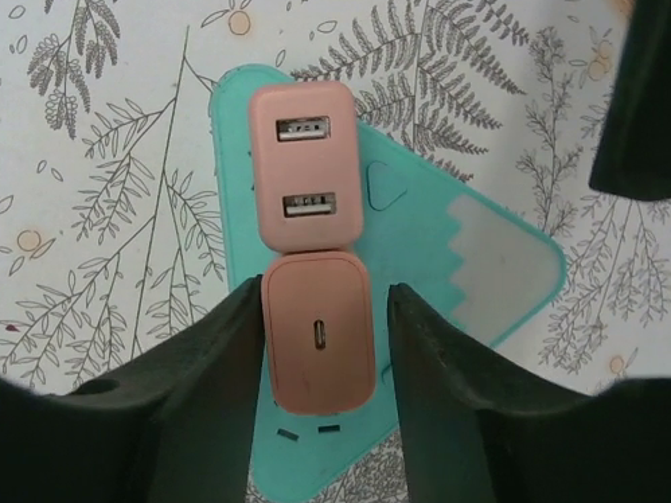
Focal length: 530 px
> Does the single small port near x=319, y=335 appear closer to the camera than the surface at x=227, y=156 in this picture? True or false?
true
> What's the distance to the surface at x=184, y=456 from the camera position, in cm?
7.0 centimetres
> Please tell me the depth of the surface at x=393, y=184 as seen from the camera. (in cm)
17.2 centimetres
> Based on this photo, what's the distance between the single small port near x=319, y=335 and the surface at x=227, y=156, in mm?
68 millimetres
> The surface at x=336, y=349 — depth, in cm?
13.3 centimetres
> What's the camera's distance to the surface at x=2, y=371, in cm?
18.5 centimetres
